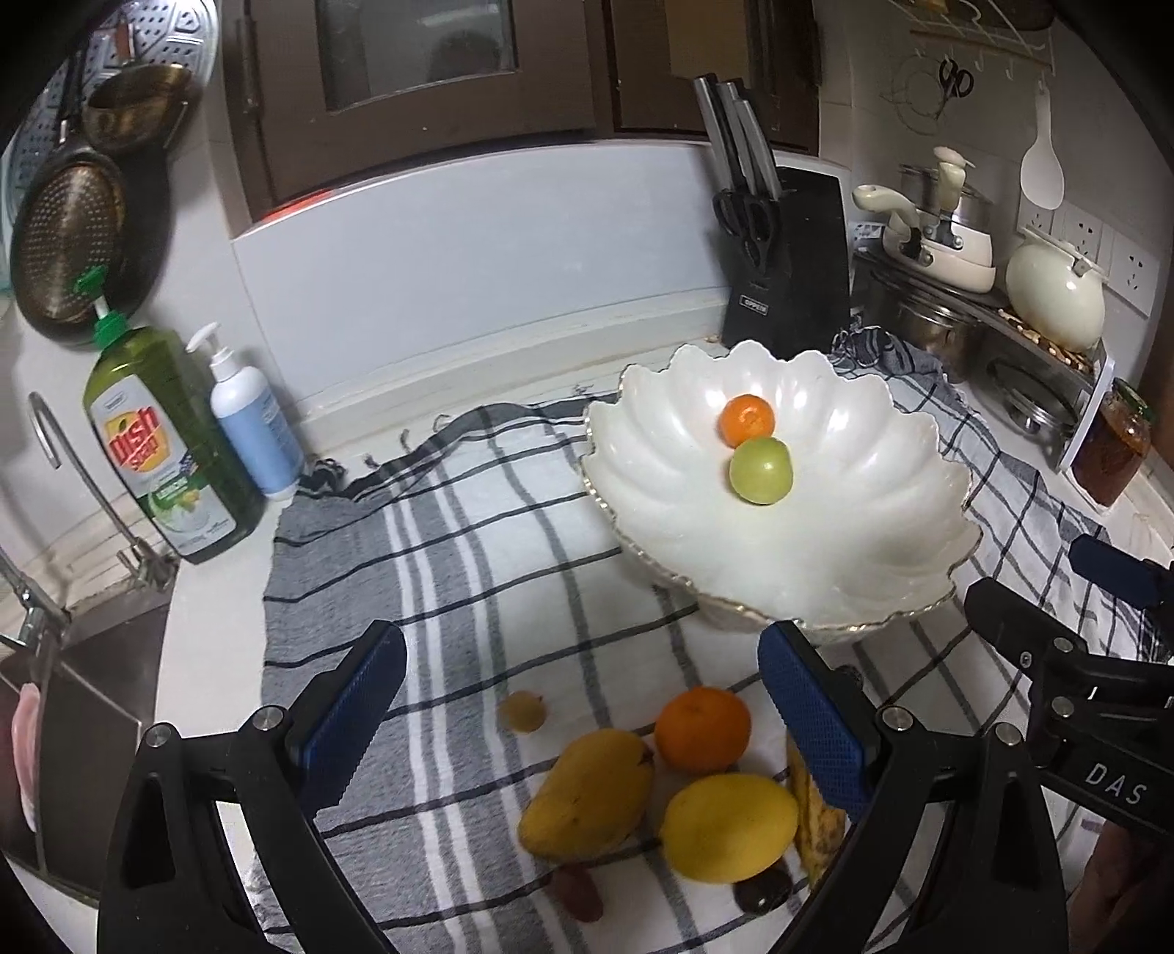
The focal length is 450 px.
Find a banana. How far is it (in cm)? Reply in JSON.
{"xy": [821, 823], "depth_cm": 14.8}
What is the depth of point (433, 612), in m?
0.283
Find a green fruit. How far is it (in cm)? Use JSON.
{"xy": [760, 465], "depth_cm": 29.1}
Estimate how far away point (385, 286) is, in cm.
36.7
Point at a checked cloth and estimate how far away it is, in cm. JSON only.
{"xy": [475, 541], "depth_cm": 32.6}
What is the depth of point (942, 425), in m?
0.379
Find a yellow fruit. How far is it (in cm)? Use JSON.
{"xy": [727, 826], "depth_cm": 13.8}
